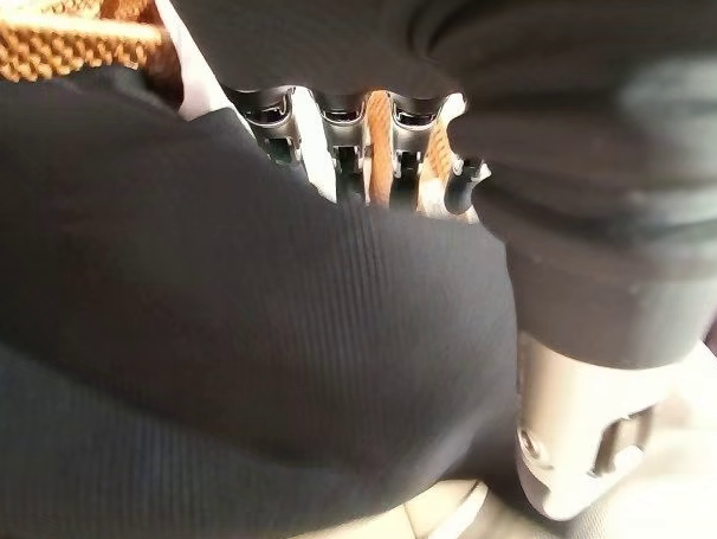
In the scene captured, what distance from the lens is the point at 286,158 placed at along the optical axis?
0.438 ft

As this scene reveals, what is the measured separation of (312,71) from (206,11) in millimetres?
22

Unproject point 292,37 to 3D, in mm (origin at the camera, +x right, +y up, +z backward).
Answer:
(-12, 44, -73)

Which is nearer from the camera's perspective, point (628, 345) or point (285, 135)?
point (628, 345)

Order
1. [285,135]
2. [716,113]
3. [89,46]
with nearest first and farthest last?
[716,113]
[285,135]
[89,46]

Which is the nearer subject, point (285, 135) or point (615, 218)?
point (615, 218)

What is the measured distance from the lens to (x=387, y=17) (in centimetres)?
6.3

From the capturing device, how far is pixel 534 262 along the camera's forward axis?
2.35 inches

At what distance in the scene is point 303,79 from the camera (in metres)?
0.086

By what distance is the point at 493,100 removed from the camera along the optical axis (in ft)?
0.185

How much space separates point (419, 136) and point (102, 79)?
0.644ft

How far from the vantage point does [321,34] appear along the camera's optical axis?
0.233 ft

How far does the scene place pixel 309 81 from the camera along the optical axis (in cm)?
8.6

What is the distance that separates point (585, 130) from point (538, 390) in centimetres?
5.8

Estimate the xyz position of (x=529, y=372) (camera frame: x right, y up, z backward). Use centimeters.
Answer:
(3.6, -2.2, -7.6)

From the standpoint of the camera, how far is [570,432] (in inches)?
3.54

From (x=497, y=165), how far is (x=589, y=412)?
0.208 feet

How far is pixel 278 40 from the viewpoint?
74 millimetres

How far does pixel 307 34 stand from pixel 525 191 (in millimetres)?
49

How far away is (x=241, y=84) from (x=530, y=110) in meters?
0.067

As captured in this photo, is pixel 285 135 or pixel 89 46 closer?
pixel 285 135

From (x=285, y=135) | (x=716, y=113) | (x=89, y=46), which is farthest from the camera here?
(x=89, y=46)

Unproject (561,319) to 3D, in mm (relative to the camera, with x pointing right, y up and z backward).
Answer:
(34, -8, -60)
